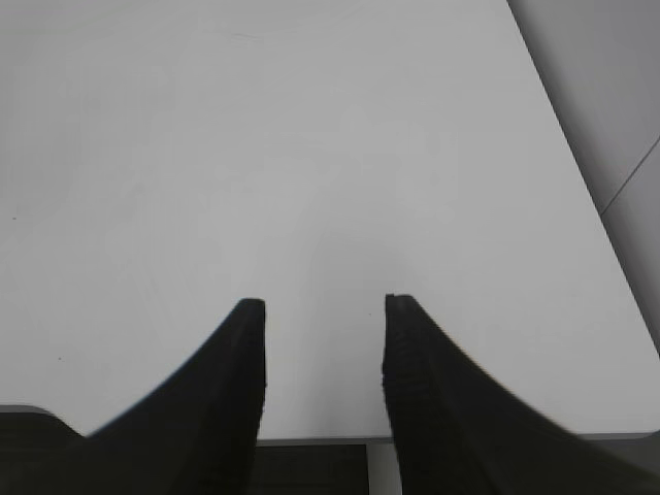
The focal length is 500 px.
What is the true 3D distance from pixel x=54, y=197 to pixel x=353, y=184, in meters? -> 0.256 m
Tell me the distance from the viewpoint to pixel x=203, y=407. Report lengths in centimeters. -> 7.5 cm
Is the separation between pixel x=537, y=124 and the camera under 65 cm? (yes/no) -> yes
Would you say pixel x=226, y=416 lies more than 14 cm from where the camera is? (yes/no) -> no
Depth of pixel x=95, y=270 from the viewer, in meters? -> 0.393 m
